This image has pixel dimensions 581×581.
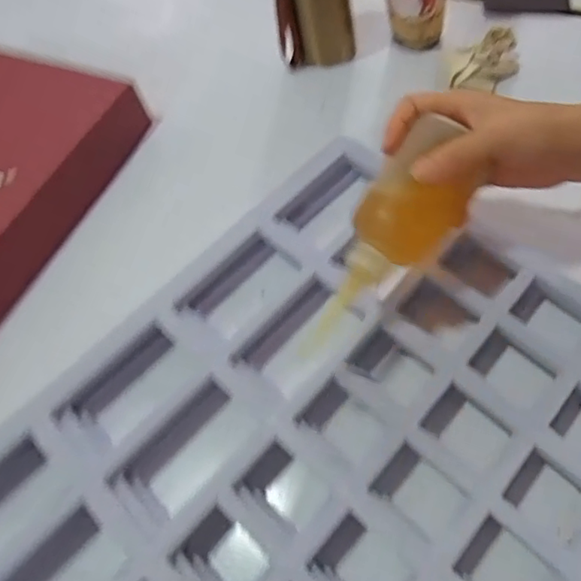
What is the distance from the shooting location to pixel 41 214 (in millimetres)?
504

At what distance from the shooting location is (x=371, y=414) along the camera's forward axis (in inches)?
16.04

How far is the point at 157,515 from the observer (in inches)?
15.76

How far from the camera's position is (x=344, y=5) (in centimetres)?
53.5

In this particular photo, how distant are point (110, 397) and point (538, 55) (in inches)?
21.49

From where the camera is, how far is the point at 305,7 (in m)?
0.54

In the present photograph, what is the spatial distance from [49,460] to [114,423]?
50 millimetres

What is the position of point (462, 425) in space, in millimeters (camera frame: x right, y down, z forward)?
(123, 92, 401)

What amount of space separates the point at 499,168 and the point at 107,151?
1.158ft

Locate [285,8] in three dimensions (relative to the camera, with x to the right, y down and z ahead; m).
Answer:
(-0.002, -0.276, 0.544)

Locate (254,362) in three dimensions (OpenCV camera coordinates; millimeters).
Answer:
(-21, 49, 443)

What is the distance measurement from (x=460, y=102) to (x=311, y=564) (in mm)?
297

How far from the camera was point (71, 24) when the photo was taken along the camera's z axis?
2.537 ft

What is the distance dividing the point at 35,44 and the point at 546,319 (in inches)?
28.38

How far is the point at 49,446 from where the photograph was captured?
1.381 feet

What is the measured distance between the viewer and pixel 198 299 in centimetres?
46.4

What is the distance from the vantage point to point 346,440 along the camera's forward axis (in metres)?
0.41
